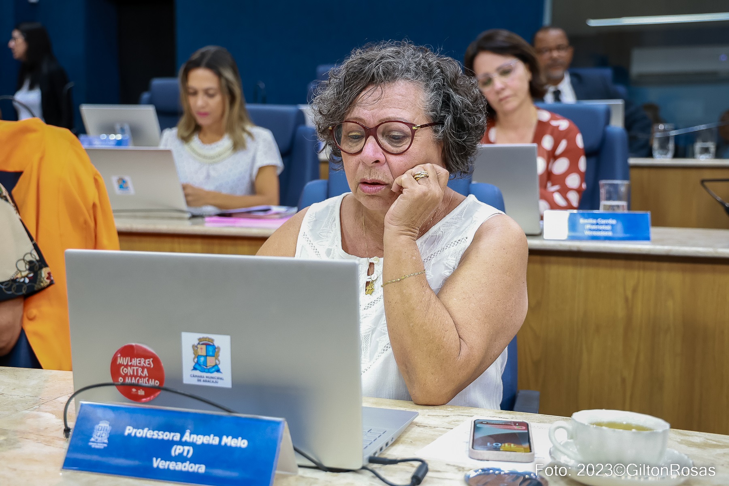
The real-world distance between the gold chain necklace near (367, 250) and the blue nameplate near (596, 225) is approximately 0.8 m.
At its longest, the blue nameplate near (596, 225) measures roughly 0.2 m.
